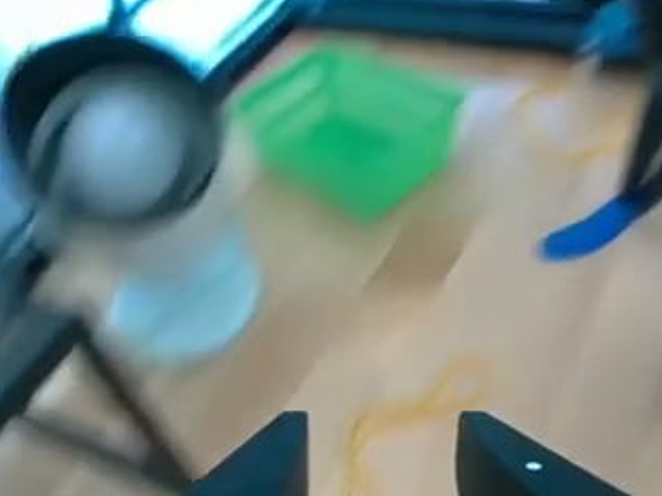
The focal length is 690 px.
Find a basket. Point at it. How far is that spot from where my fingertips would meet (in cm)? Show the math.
Where the fingertips would meet: pixel (381, 444), depth ≈ 11.0 cm
Basket: pixel (350, 118), depth ≈ 58.3 cm
Ahead = object depth - fingertip depth = 58.3 - 11.0 = 47.3 cm
Right of the fingertips ≈ 1.8 cm
Down from the fingertips ≈ -19.3 cm
Distance = sqrt(ahead^2 + right^2 + down^2) = sqrt(47.3^2 + 1.8^2 + (-19.3)^2) = 51.1 cm
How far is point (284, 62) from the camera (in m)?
0.679
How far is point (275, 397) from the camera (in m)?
0.414
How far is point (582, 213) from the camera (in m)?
0.470
